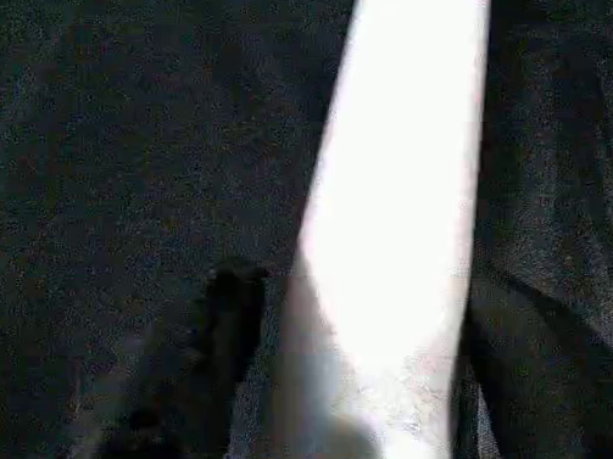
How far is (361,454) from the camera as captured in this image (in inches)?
3.15

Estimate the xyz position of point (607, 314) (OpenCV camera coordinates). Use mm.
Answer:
(87, 25, 135)

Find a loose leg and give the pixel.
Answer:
(397, 216)

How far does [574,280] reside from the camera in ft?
0.458

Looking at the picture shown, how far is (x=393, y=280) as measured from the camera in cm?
9.2

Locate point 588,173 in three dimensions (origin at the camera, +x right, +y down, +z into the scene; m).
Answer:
(0.089, -0.018, 0.149)

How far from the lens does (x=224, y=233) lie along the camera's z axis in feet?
0.543

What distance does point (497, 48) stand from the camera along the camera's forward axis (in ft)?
0.553

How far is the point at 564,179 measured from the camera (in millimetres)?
150

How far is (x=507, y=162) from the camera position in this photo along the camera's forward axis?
15.5cm

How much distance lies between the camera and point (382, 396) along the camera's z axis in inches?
3.30
